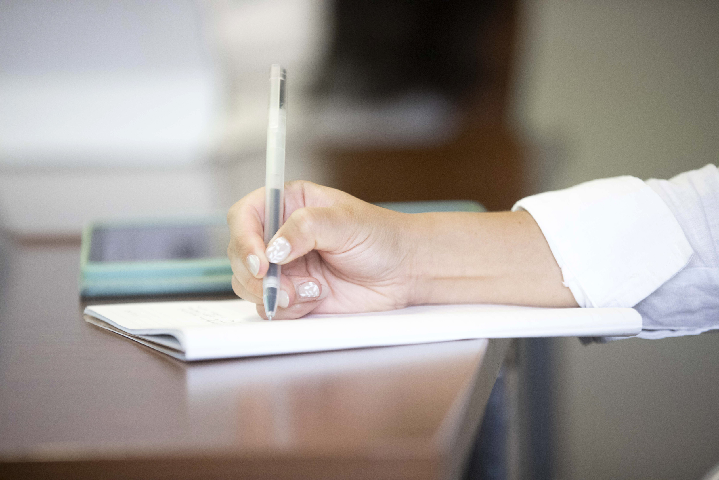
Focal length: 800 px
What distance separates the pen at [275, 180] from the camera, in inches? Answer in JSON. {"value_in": 17.7}
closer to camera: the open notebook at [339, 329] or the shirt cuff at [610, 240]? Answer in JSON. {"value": "open notebook"}
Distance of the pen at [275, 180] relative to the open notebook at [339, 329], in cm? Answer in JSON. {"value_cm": 11.3}
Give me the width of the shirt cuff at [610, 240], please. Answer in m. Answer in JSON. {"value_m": 0.081}
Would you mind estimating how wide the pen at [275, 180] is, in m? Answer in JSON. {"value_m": 0.011}
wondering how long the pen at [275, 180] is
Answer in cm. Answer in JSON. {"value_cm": 14.2}
